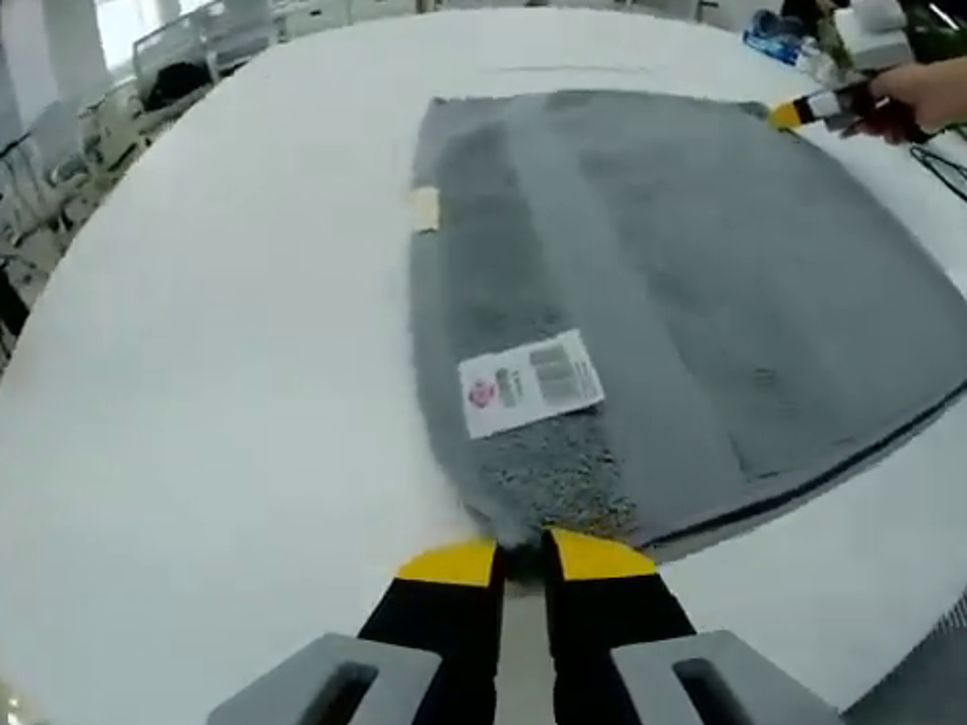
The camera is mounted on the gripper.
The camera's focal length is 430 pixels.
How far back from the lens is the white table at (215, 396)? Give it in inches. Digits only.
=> 5.7
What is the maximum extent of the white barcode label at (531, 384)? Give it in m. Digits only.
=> 0.047
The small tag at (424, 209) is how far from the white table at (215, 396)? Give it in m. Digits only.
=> 0.145
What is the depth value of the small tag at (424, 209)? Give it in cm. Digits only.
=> 22.0
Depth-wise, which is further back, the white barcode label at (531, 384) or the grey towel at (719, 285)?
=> grey towel
